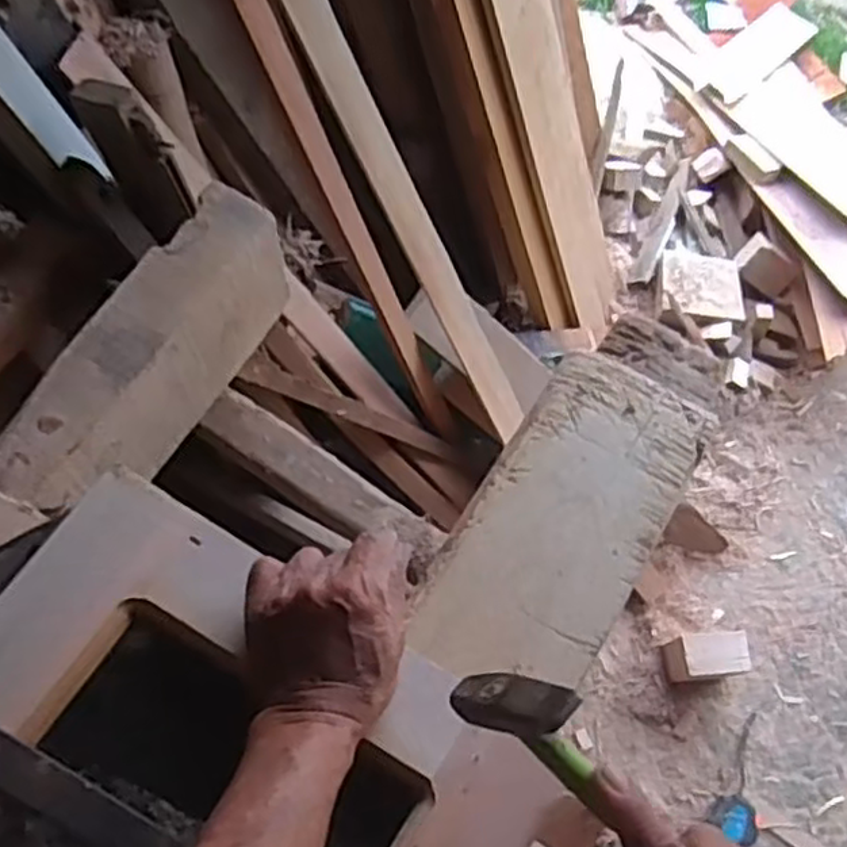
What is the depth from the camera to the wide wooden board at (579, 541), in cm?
67.3
